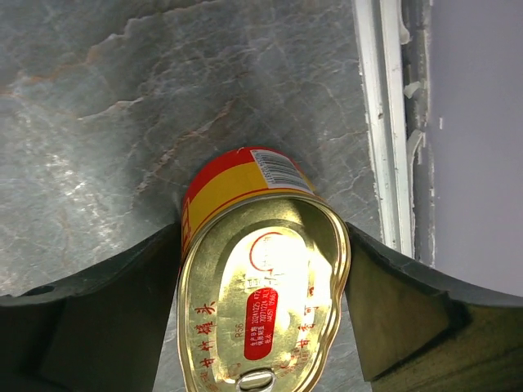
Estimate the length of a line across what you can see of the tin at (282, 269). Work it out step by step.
Physical span: about 6.5 cm
Edge pixels: (181, 269), (348, 269)
Span in the image = 348 - 181 = 167 px
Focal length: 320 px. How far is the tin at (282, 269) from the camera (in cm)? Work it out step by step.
Depth = focal length * physical span / span in the image = 320 * 6.5 / 167 = 12.5 cm
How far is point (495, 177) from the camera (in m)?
0.187
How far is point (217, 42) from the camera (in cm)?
11.4
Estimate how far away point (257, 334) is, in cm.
12.7
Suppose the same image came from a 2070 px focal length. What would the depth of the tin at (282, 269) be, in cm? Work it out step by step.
Depth = focal length * physical span / span in the image = 2070 * 6.5 / 167 = 80.6 cm
